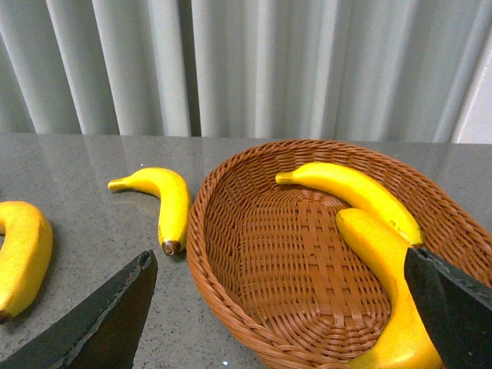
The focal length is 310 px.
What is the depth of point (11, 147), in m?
0.588
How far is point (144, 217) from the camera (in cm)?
38.7
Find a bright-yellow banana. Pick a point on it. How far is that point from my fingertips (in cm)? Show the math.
Where the fingertips would meet: at (270, 257), depth ~ 10.0 cm
Bright-yellow banana: at (344, 182), depth ~ 38.3 cm
Forward = object depth - fingertip depth = 38.3 - 10.0 = 28.3 cm
Right of the fingertips ~ 11.4 cm
Down from the fingertips ~ -3.0 cm
Straight-line distance = sqrt(forward**2 + right**2 + down**2) = sqrt(28.3**2 + 11.4**2 + (-3.0)**2) = 30.7 cm
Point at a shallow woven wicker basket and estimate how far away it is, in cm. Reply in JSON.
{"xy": [275, 272], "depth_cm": 29.3}
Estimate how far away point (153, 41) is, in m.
0.585
